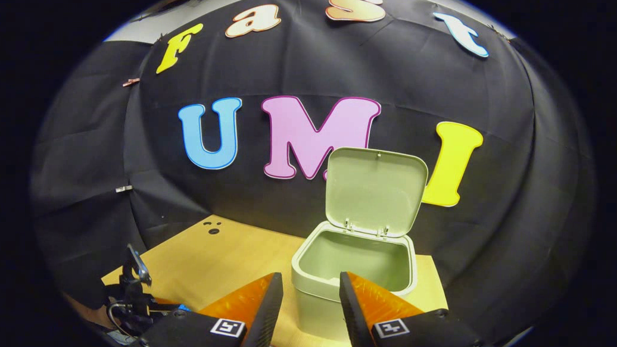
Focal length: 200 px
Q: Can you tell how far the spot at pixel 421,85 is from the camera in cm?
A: 41 centimeters
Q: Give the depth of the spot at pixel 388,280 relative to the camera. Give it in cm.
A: 36 centimeters
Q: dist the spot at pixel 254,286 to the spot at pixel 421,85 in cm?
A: 58 centimeters
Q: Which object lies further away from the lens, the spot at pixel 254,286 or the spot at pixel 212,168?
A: the spot at pixel 212,168
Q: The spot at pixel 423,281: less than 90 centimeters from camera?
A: yes
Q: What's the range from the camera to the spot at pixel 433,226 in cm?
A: 54 centimeters
